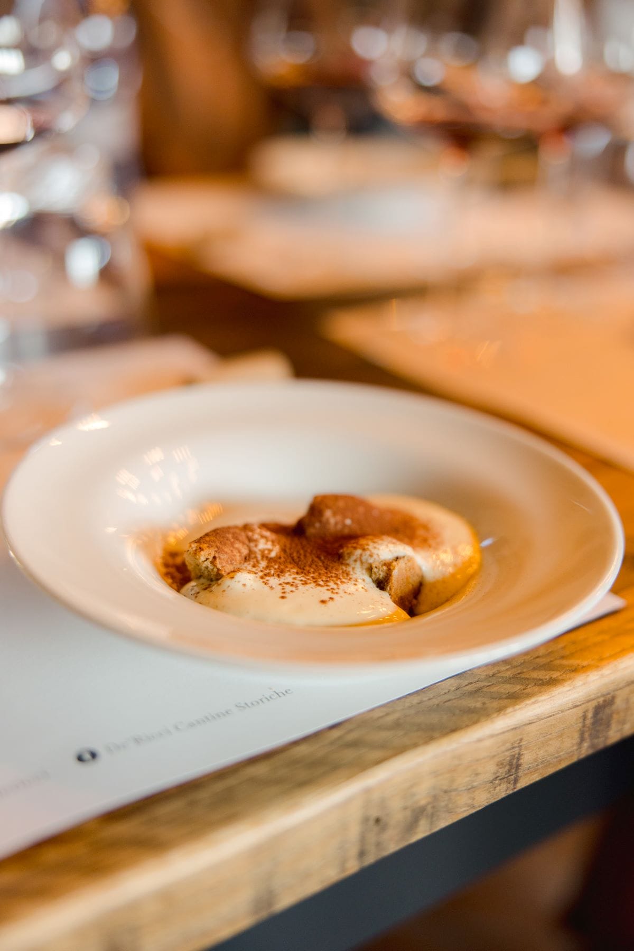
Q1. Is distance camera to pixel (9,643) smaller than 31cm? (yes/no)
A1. No.

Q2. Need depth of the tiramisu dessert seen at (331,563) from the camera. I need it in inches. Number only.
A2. 19.0

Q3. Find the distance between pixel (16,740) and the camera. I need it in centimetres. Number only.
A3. 42.3

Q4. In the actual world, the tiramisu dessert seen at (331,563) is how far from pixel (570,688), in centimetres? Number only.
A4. 10.0

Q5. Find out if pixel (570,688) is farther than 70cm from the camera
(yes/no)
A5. No.

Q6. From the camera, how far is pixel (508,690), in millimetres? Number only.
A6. 461

